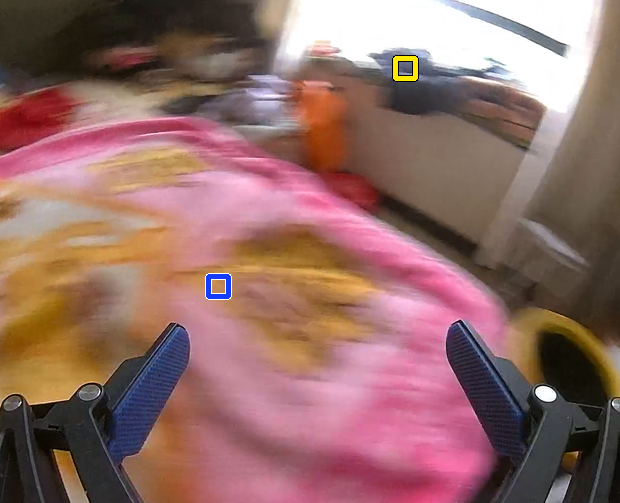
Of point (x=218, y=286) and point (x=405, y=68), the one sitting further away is point (x=405, y=68).
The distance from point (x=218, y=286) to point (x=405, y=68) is 1596 mm.
